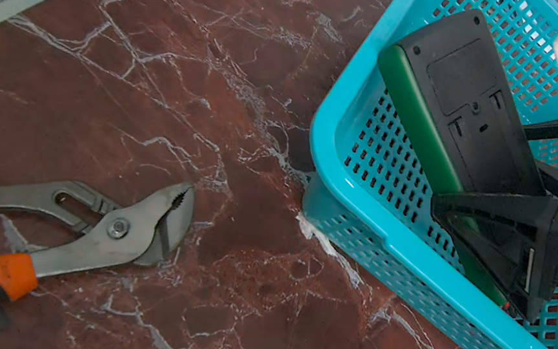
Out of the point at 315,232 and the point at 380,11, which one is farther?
the point at 380,11

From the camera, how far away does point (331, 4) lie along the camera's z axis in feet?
1.360

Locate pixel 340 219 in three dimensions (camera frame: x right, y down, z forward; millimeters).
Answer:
(42, 26, 280)

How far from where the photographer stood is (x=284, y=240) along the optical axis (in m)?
0.308

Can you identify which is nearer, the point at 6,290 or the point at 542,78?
the point at 6,290

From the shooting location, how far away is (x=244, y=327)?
0.918ft

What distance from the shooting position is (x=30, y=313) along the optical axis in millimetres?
246

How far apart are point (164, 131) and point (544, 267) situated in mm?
240

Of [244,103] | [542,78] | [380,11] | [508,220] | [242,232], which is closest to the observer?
[508,220]

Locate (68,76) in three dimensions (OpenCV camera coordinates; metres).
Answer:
(-0.126, -0.059, 0.294)

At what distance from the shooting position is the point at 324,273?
0.311m

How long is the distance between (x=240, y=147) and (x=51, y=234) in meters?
0.119

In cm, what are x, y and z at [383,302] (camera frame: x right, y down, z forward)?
(7.9, 8.7, 32.0)

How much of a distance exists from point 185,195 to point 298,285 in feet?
0.302

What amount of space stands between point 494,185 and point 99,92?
0.256m

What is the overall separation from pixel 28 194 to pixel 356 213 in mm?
169

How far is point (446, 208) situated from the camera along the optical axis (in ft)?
0.819

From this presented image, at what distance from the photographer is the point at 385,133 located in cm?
34.2

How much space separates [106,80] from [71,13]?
0.166 ft

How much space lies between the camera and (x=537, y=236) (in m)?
0.203

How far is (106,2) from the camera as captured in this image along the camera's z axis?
0.321 meters

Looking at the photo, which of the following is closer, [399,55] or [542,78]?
[399,55]

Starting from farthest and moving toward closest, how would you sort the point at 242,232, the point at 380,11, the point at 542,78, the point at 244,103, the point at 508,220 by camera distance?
the point at 380,11, the point at 542,78, the point at 244,103, the point at 242,232, the point at 508,220
